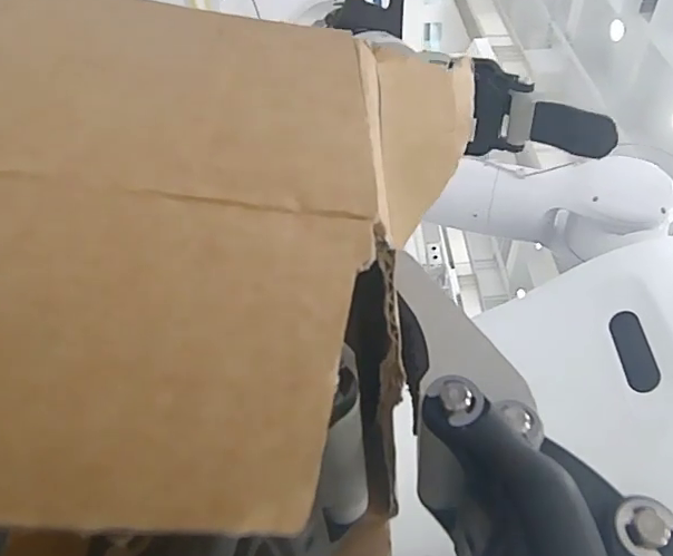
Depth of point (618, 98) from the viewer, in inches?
204.7

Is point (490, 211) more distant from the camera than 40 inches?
No.

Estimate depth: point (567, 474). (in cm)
7.9

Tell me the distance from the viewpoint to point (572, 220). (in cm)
56.6

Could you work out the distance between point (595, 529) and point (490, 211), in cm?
56.3

